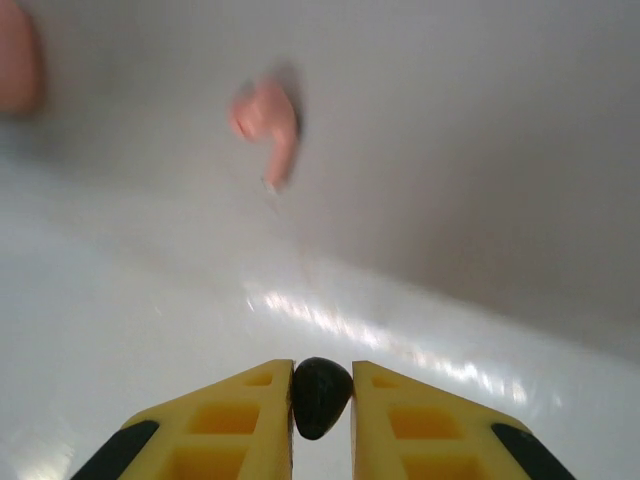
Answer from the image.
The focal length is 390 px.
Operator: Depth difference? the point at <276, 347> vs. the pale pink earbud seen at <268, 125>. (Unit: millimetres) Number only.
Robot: 30
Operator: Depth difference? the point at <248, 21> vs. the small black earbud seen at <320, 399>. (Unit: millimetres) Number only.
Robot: 43
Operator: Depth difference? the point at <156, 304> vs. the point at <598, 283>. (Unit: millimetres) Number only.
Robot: 64
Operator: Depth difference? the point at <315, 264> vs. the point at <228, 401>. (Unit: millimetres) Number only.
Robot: 62
